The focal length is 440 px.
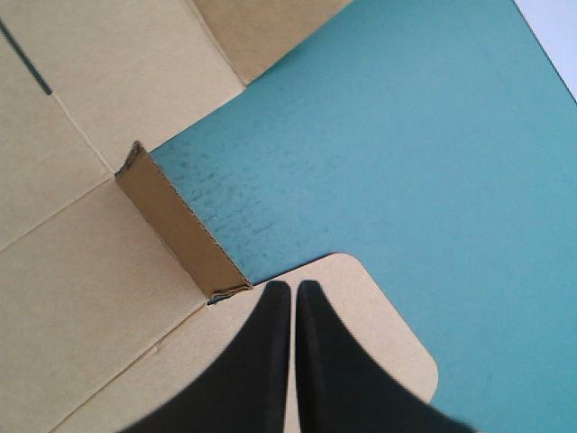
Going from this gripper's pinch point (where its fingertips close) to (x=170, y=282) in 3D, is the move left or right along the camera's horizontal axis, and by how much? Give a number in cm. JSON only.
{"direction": "left", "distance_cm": 7.6}

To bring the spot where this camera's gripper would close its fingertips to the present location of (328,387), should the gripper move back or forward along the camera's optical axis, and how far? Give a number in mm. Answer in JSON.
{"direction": "back", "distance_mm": 51}

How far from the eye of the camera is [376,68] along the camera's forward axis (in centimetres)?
34.3

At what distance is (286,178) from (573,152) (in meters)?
0.262

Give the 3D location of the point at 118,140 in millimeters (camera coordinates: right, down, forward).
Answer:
(-107, -35, 285)

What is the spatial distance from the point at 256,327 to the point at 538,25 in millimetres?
415

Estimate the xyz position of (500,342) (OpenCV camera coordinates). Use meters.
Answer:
(0.167, 0.115, 0.353)

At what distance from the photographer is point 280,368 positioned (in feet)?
0.258

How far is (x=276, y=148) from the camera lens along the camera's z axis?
12.40 inches

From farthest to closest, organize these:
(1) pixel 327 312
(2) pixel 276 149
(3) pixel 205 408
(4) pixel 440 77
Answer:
(4) pixel 440 77
(2) pixel 276 149
(1) pixel 327 312
(3) pixel 205 408

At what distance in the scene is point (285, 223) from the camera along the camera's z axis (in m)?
0.312

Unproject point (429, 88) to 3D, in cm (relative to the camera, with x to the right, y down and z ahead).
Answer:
(11.3, -8.5, 35.5)

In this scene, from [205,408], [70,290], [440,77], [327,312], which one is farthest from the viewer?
[440,77]

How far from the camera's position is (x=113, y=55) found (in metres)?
0.287

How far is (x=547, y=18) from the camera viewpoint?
39.6cm

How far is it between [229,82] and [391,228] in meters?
0.159

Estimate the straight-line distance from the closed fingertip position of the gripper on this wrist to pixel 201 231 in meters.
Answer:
0.105

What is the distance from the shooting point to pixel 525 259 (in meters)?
0.367

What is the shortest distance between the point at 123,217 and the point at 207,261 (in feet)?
0.252

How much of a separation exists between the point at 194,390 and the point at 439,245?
1.001ft

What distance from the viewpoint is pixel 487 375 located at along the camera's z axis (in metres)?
0.347

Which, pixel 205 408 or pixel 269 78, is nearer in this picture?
pixel 205 408

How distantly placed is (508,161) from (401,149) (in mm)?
98

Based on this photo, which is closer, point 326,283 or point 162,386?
point 162,386

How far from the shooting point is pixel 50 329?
26.6 centimetres

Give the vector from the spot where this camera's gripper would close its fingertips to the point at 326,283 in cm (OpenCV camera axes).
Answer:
(2.7, 3.1, 19.5)
